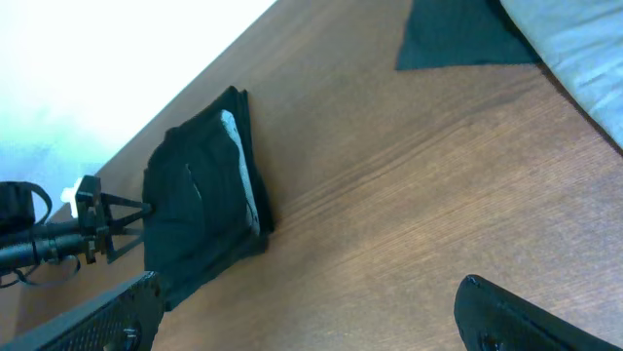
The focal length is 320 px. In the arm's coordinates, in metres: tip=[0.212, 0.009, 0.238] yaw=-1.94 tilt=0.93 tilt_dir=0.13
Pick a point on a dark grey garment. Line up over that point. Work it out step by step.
Dark grey garment: pixel (461, 32)
Where the gripper would land: (456, 291)
Offset right in the picture ~ 0.048 m
Offset up in the picture ~ 0.279 m
Picture right, in the arm's axes = (cos(yaw), sin(yaw)) = (cos(-1.94), sin(-1.94)) = (-0.361, -0.933)
Picture up, in the arm's axes = (-sin(yaw), cos(yaw)) = (0.933, -0.361)
Move = offset right * picture right + offset up * picture up = 0.048 * (-0.361, -0.933) + 0.279 * (0.933, -0.361) = (0.243, -0.146) m
Goal = tip + move = (0.212, 0.009) + (0.243, -0.146) = (0.455, -0.137) m
Distance to move = sqrt(0.243**2 + (-0.146)**2) = 0.283 m
Lined up before the move (within 0.02 m)? 0.283 >= 0.02, so no
